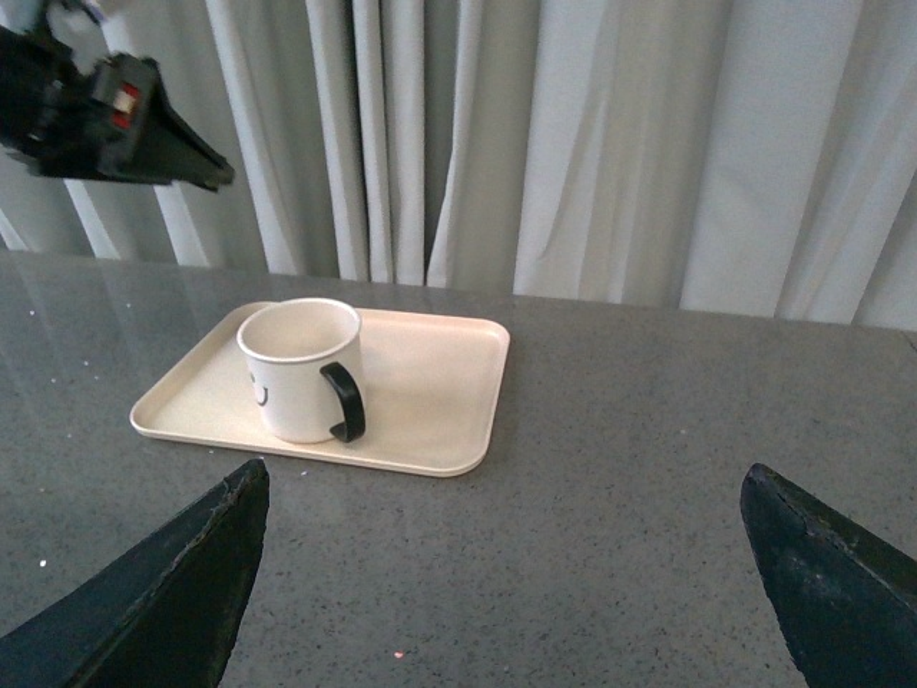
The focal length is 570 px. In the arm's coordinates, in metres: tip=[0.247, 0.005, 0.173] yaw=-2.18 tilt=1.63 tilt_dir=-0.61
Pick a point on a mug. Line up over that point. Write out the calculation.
Mug: at (301, 343)
Where the gripper would land: below the picture
Offset right in the picture ≈ -0.143 m
Offset up in the picture ≈ 0.344 m
Picture right, in the arm's axes = (cos(yaw), sin(yaw)) = (cos(-2.18), sin(-2.18)) = (-0.572, -0.820)
Picture up, in the arm's axes = (-sin(yaw), cos(yaw)) = (0.820, -0.572)
Move = offset right * picture right + offset up * picture up = -0.143 * (-0.572, -0.820) + 0.344 * (0.820, -0.572) = (0.364, -0.080) m
New position = tip + move = (0.247, 0.005) + (0.364, -0.080) = (0.611, -0.075) m
Distance to move = sqrt(0.364^2 + (-0.080)^2) = 0.373 m
Lined up before the move (within 0.02 m)? 0.373 >= 0.02, so no
